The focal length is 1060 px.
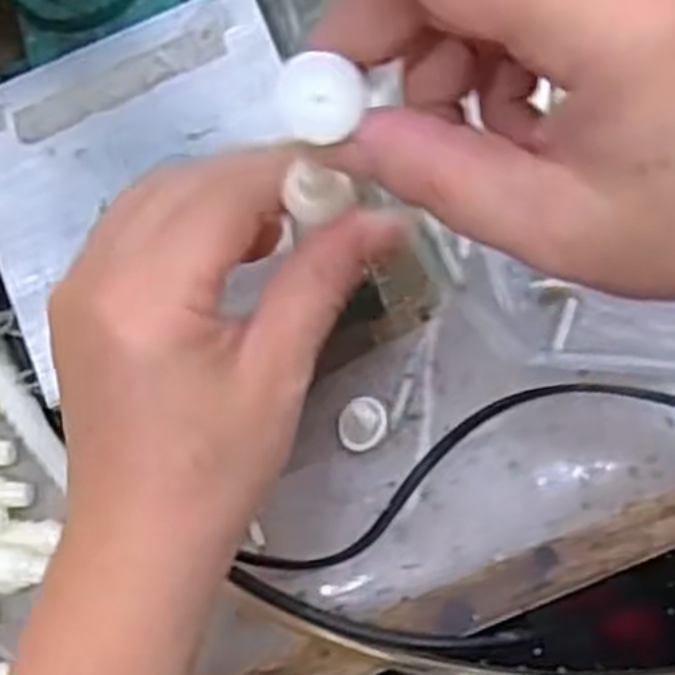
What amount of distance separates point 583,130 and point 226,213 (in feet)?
0.31

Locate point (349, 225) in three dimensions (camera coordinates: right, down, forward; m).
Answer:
(0.003, -0.029, 0.279)

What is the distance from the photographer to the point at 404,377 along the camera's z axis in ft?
1.33

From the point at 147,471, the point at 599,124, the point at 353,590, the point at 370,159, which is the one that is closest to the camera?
the point at 599,124

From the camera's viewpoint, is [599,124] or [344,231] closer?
[599,124]

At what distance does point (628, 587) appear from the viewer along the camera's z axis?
0.70 m

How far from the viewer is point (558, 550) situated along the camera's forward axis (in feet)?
1.18

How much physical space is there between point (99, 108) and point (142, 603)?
7.98 inches

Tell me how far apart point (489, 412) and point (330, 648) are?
0.11 metres

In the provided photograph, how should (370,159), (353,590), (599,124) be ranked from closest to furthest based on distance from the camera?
(599,124) → (370,159) → (353,590)

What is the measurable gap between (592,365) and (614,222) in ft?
0.64

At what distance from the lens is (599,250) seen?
0.697 ft

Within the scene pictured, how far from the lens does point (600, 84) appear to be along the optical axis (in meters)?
0.20

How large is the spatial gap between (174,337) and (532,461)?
0.19 m

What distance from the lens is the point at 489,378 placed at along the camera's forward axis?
1.321 ft

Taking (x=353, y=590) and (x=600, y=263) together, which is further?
(x=353, y=590)

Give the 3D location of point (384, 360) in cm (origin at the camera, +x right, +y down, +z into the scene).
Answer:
(1.8, 0.9, 40.8)

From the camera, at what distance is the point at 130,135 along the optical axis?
1.285 ft

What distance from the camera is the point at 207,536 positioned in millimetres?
263

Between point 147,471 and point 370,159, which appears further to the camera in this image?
point 147,471

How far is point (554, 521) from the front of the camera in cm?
38.7

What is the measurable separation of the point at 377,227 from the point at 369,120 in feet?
0.18

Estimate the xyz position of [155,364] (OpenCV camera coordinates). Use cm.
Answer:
(-4.2, 0.6, 24.8)
